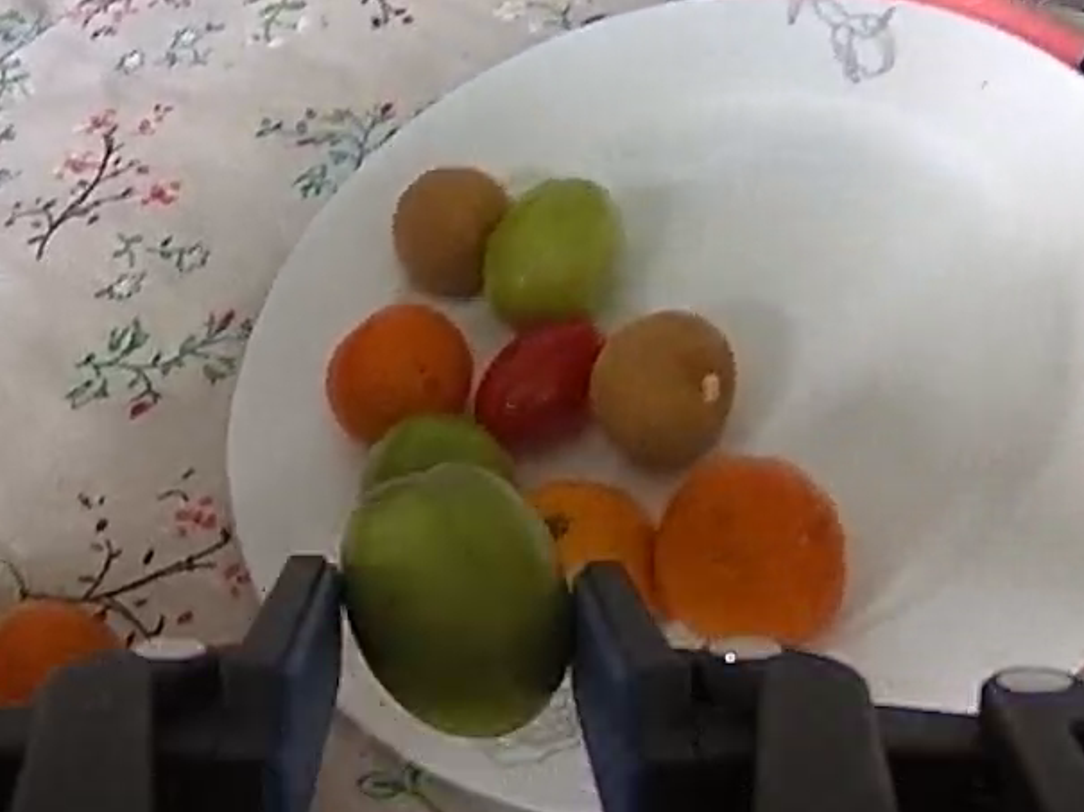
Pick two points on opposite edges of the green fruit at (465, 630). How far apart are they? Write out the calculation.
Physical span ≈ 3.0 cm
Edge pixels: (426, 470), (492, 737)
Apparent span = √((492 − 426)² + (737 − 470)²) = 275 px
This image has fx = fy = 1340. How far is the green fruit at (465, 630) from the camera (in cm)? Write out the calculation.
Depth = focal length × physical span / apparent span = 1340 × 3.0 / 275 = 14.6 cm
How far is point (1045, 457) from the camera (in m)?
0.229
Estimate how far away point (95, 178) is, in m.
0.381
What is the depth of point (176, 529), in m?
0.284
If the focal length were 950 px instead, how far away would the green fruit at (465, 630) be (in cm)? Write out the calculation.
Depth = focal length × physical span / apparent span = 950 × 3.0 / 275 = 10.4 cm
